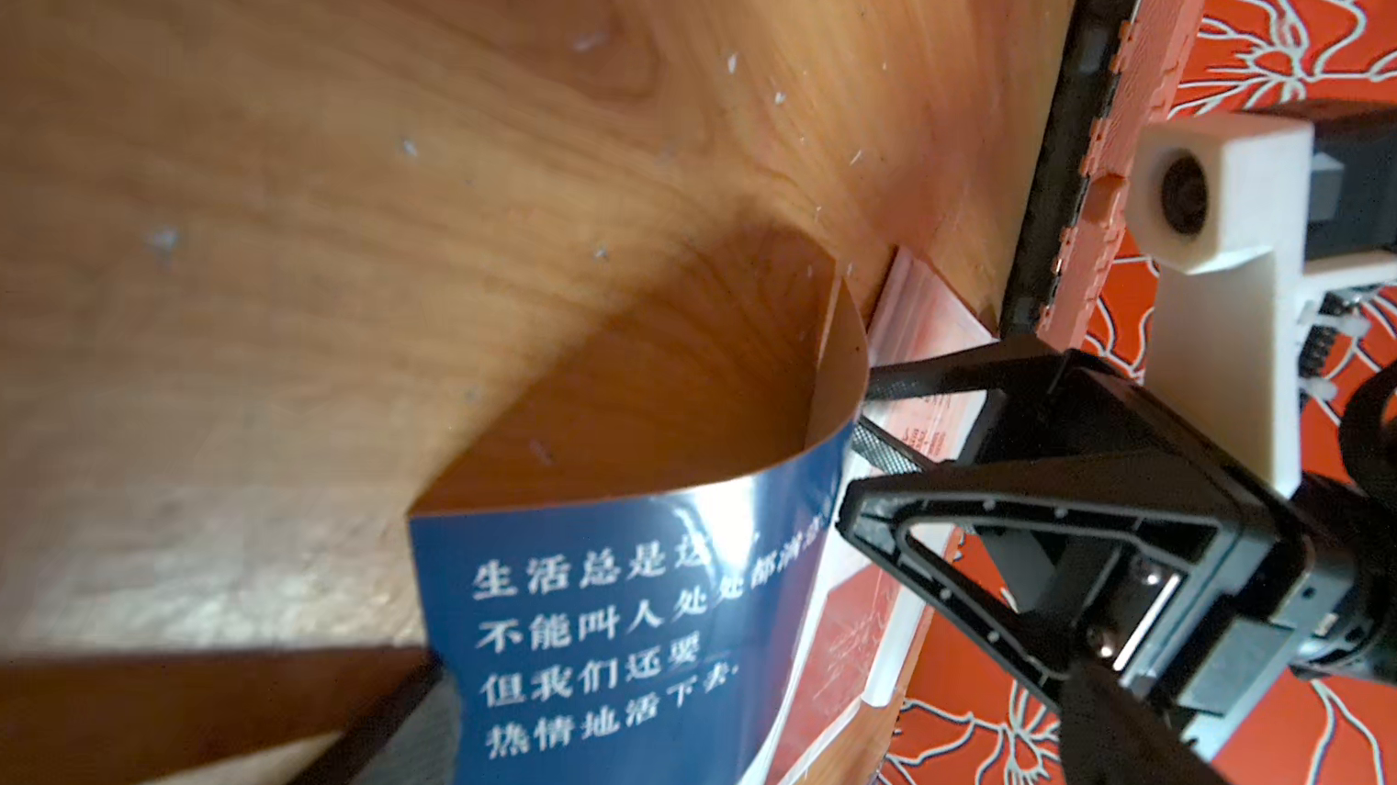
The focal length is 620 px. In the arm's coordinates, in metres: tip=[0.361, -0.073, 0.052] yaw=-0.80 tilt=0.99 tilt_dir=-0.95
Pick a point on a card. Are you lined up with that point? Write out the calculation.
Card: at (624, 670)
Going straight down, the gripper lands at: (658, 628)
Error right in the picture ~ -0.006 m
Error up in the picture ~ -0.005 m
Picture right, in the arm's axes = (cos(yaw), sin(yaw)) = (cos(-0.80), sin(-0.80)) = (0.697, -0.717)
Picture up, in the arm's axes = (-sin(yaw), cos(yaw)) = (0.717, 0.697)
Move = error right * picture right + error up * picture up = -0.006 * (0.697, -0.717) + (-0.005) * (0.717, 0.697) = (-0.008, 0.001) m
New position = tip + move = (0.361, -0.073) + (-0.008, 0.001) = (0.353, -0.072) m
Distance to move = sqrt((-0.008)**2 + 0.001**2) = 0.008 m
Lined up (within 0.02 m)? 0.008 < 0.02, so yes
